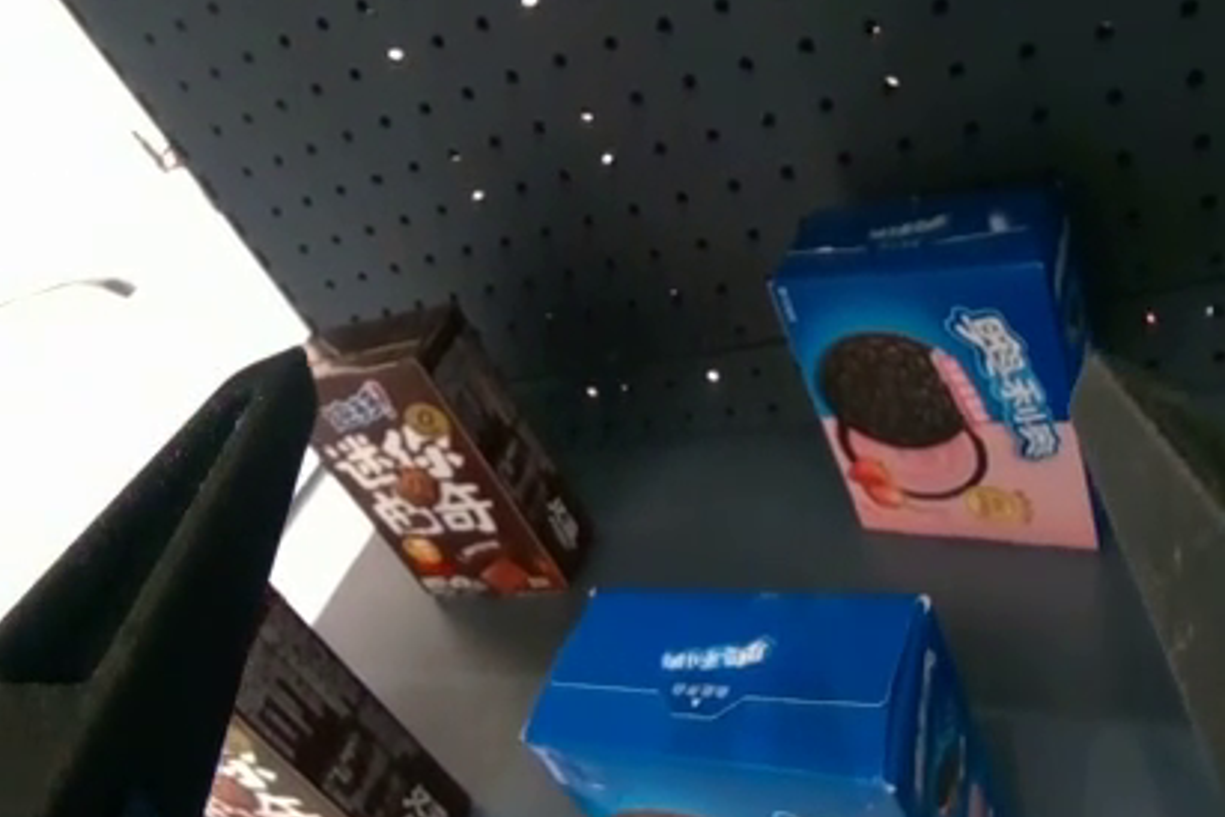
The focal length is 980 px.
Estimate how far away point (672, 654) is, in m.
0.245
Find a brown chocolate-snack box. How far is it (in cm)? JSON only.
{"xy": [427, 445], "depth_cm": 44.3}
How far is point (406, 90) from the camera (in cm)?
44.0
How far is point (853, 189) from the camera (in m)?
0.403
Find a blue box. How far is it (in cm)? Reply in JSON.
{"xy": [925, 287], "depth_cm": 32.3}
